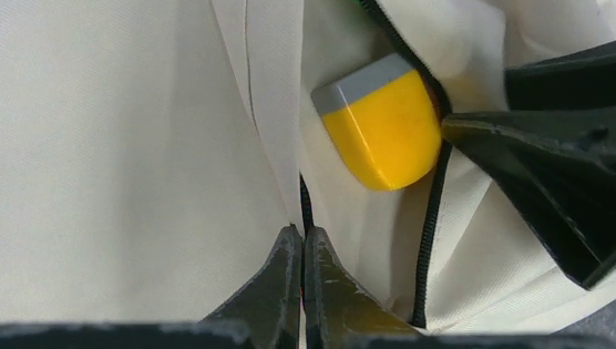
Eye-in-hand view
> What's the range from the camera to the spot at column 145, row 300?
The camera sees the spot at column 145, row 300 at a depth of 20.2 cm.
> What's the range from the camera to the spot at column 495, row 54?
The camera sees the spot at column 495, row 54 at a depth of 19.8 cm.
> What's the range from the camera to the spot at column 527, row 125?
The camera sees the spot at column 527, row 125 at a depth of 15.1 cm.
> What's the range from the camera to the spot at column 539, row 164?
The camera sees the spot at column 539, row 164 at a depth of 15.7 cm.
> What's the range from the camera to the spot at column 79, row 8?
The camera sees the spot at column 79, row 8 at a depth of 18.5 cm.
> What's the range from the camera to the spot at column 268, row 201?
The camera sees the spot at column 268, row 201 at a depth of 21.2 cm.
